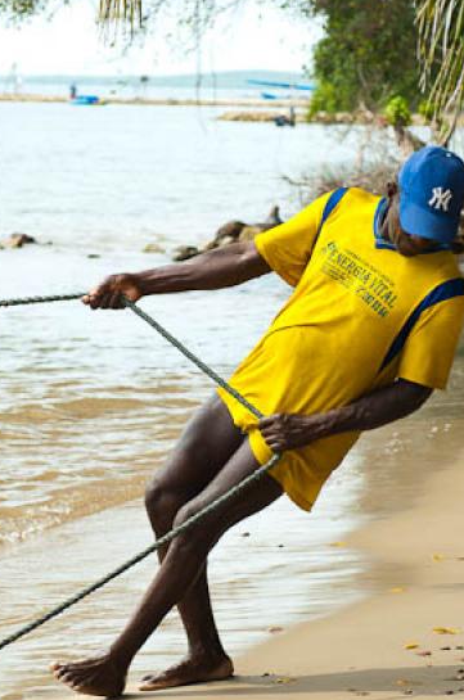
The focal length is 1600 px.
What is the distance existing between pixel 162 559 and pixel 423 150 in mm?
1501

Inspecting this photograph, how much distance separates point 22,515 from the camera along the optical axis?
8.72 meters

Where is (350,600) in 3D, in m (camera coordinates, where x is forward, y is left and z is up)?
(6.23, -0.46, -0.98)

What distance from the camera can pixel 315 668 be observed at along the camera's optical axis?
5247mm

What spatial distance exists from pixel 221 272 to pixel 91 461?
5417mm

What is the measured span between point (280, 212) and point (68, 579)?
1126 inches

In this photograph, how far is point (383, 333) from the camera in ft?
15.5

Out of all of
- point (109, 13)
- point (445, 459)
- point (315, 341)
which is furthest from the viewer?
point (445, 459)

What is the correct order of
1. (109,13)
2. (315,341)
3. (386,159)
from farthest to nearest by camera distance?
1. (386,159)
2. (109,13)
3. (315,341)

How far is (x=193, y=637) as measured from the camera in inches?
203

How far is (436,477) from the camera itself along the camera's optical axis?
351 inches

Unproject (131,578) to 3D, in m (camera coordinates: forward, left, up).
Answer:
(7.05, 0.44, -1.01)

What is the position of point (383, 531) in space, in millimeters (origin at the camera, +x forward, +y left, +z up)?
(7624, -725, -866)

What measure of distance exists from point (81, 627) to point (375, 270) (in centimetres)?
226

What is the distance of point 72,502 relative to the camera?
9.04 m

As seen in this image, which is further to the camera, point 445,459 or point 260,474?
point 445,459

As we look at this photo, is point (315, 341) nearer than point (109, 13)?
Yes

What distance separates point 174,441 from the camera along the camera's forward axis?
10999 millimetres

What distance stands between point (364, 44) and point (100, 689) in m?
19.2

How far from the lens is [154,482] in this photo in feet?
16.5

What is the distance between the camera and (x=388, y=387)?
4.76m

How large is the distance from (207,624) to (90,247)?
2739 centimetres
